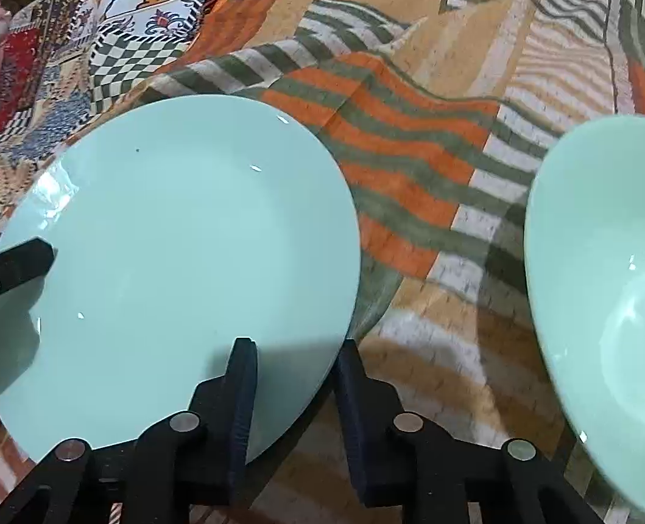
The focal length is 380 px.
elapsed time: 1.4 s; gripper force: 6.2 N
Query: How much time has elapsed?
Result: The elapsed time is 1.4 s.
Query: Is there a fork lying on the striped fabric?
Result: No, there is no fork to be seen on the fabric.
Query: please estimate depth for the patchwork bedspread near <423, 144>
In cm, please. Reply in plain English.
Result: The estimated depth of the patchwork bedspread near <423, 144> from the camera is 16.3 centimetres.
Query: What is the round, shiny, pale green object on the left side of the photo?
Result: It looks like a plate.
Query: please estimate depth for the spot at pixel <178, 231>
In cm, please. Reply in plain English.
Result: From where the picture was taken, the spot at pixel <178, 231> is about 15.1 centimetres away.
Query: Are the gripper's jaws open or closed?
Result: The gripper is open, with a gap between its two black fingers.
